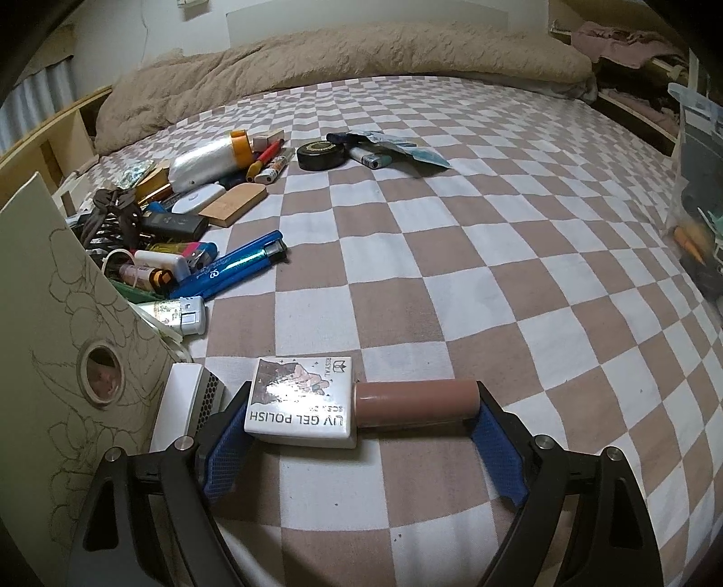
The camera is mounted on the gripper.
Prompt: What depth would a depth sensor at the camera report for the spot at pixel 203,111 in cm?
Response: 60.1 centimeters

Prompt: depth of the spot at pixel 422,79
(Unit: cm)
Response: 58.5 centimeters

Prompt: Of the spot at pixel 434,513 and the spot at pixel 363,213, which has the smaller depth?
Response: the spot at pixel 434,513

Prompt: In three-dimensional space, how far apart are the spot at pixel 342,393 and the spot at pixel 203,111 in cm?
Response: 96.9 centimeters

